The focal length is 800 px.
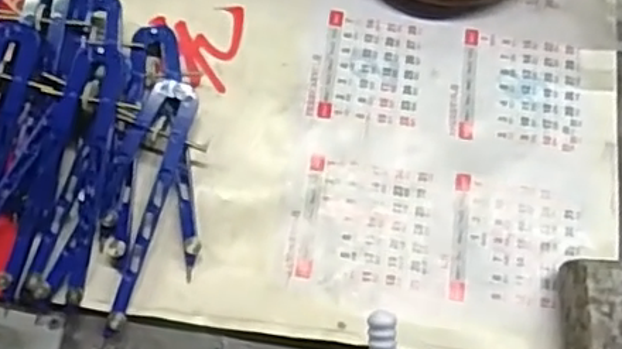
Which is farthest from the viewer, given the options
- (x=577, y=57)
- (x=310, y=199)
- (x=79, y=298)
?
(x=577, y=57)

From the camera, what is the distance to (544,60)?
42.2cm

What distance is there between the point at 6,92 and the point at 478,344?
24.6 cm

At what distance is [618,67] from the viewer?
423 mm

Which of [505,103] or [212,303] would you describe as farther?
[505,103]

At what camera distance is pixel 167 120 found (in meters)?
0.376

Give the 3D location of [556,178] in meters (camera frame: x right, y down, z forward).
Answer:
(0.119, 0.002, 0.400)

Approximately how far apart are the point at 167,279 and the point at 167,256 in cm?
1.1

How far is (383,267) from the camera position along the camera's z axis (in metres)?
0.375

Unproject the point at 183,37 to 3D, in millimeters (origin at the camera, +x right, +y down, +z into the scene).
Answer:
(-67, -71, 411)

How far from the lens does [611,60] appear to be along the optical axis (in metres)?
0.422

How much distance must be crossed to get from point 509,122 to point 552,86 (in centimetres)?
3.1

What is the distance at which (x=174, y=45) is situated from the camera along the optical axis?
40.1 centimetres

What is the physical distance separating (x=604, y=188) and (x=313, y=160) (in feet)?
0.466

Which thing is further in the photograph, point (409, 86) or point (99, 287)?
point (409, 86)

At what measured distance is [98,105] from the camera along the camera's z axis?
363 mm

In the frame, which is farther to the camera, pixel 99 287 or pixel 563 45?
pixel 563 45

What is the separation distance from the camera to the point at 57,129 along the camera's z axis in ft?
1.185

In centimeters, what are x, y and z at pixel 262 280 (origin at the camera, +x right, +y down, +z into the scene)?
(-2.3, 4.8, 36.8)

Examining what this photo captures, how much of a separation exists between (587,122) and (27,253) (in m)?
0.278

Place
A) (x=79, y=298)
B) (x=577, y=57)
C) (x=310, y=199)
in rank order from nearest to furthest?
1. (x=79, y=298)
2. (x=310, y=199)
3. (x=577, y=57)

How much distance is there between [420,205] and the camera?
0.388 meters

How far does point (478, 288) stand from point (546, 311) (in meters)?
0.032
